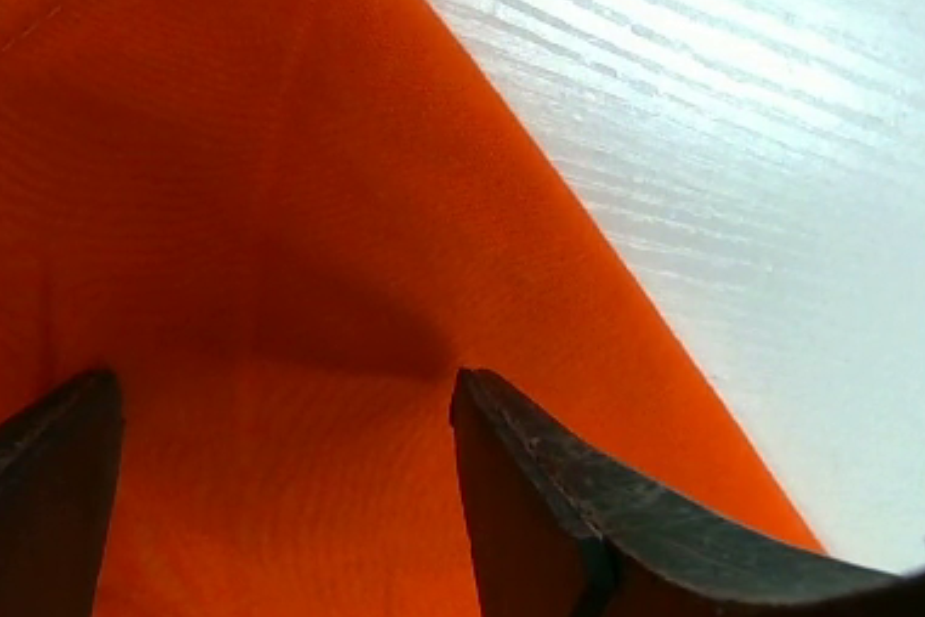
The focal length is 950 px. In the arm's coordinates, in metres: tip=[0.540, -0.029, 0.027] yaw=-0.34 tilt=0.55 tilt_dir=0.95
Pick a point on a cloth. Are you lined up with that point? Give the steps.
Cloth: pixel (103, 98)
Where the gripper would land: (285, 384)
Error right in the image ~ -0.024 m
Error up in the image ~ 0.046 m
Image right, in the arm's axes = (cos(yaw), sin(yaw)) = (cos(-0.34), sin(-0.34)) = (0.943, -0.333)
Image up, in the arm's axes = (-sin(yaw), cos(yaw)) = (0.333, 0.943)
Move = error right * image right + error up * image up = -0.024 * (0.943, -0.333) + 0.046 * (0.333, 0.943) = (-0.007, 0.051) m
Target = tip + move = (0.540, -0.029) + (-0.007, 0.051) = (0.533, 0.022) m
Distance to move = sqrt((-0.007)**2 + 0.051**2) = 0.051 m
Lined up (within 0.02 m)? 0.051 >= 0.02, so no
